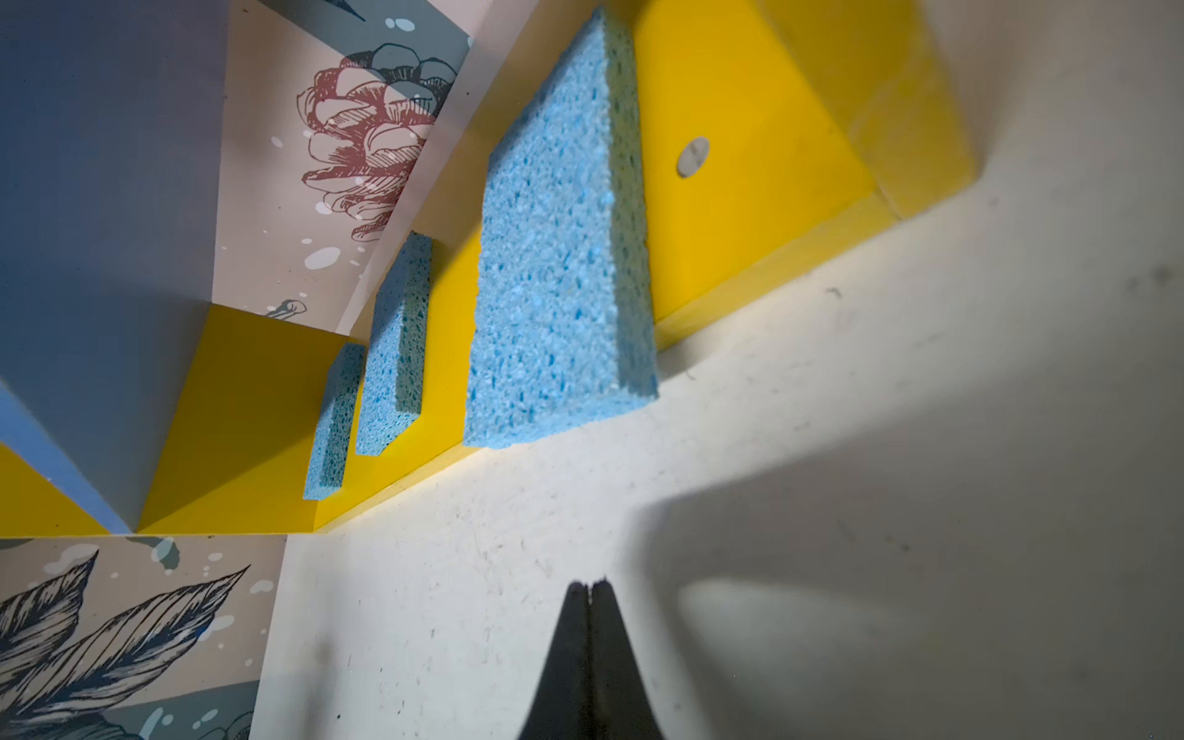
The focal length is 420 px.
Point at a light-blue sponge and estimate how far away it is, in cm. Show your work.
Position in the image: (392, 389)
Endpoints: (384, 449), (414, 233)
Span in pixels = √((414 − 384)² + (449 − 233)²) = 218 px
Physical span ≈ 12.9 cm
Depth = focal length × physical span ÷ span in pixels = 420 × 12.9 ÷ 218 = 24.9 cm
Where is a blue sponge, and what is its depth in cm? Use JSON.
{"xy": [561, 356], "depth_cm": 10.7}
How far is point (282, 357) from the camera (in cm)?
42.7
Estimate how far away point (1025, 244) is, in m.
0.063
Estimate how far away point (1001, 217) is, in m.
0.066
